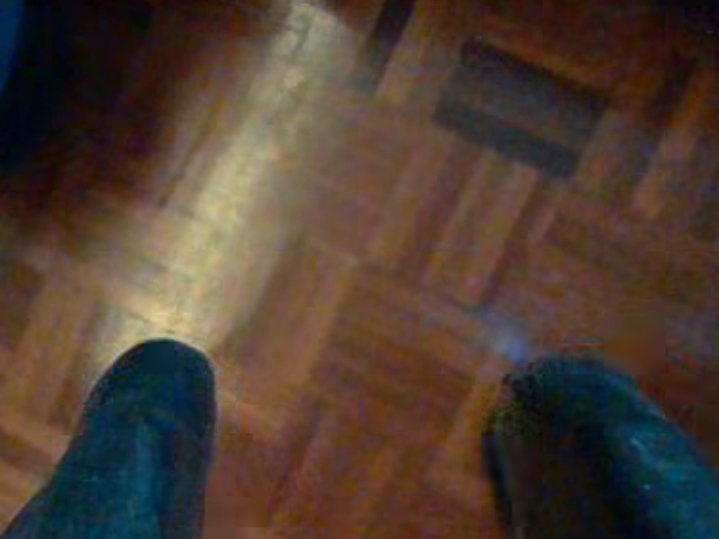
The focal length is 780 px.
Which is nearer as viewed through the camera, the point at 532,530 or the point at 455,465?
the point at 532,530

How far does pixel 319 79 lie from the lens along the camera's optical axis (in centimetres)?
66.0

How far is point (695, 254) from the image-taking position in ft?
2.12

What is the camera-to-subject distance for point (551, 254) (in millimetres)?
651

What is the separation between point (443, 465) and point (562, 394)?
0.58 m

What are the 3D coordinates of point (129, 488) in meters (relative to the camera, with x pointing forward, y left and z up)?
(0.063, 0.020, -0.019)

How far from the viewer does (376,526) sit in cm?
64.8

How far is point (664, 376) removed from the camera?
646mm

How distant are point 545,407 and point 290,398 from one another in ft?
1.90

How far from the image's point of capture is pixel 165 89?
2.180 ft

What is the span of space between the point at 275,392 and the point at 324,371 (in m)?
0.05

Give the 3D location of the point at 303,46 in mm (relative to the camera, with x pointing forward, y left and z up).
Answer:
(662, 48, 184)

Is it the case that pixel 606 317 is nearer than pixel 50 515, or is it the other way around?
pixel 50 515

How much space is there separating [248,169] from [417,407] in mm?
247

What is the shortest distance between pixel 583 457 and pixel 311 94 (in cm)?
60.9

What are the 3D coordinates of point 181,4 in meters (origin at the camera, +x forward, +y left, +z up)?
(0.666, 0.152, 0.223)

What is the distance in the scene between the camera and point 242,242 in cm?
65.9

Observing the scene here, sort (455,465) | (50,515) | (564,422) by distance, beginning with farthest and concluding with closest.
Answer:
(455,465), (564,422), (50,515)

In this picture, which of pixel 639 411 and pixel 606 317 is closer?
pixel 639 411

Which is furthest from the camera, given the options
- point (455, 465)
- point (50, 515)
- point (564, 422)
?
point (455, 465)

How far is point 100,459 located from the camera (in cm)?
6.6

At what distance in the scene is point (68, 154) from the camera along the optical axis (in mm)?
667

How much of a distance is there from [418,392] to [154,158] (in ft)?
0.99
